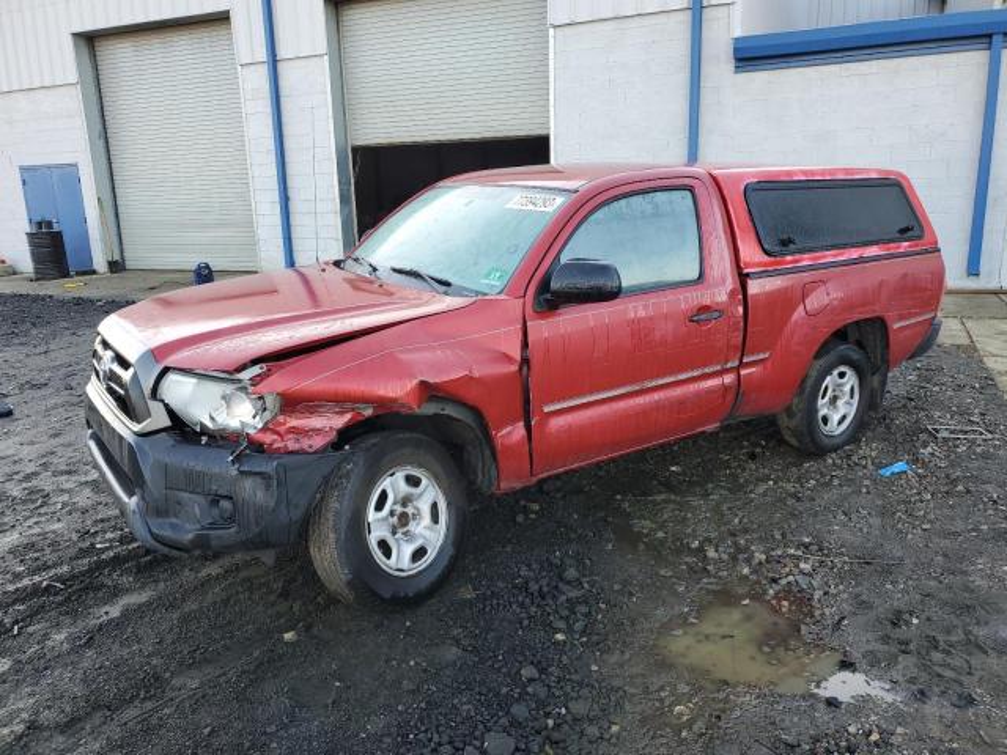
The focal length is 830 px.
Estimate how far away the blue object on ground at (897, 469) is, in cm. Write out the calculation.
Opposite edges: (878, 473), (910, 466)
Actual size ≈ 20.0 cm
Size in pixels = √((910 − 878)² + (473 − 466)²) = 33 px
Distance from the camera = focal length × actual size ÷ size in pixels = 830 × 20.0 ÷ 33 = 503.0 cm
